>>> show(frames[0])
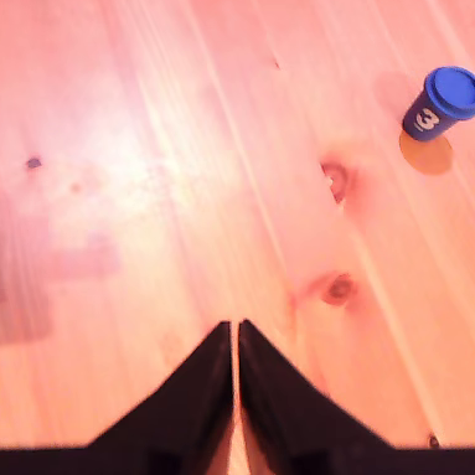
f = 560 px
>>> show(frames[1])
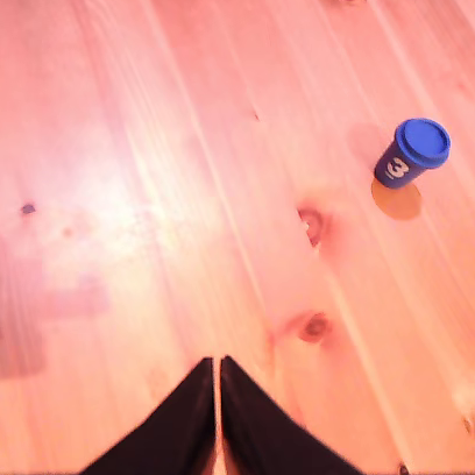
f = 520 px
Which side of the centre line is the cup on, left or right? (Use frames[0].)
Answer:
Right.
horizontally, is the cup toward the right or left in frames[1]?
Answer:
Right.
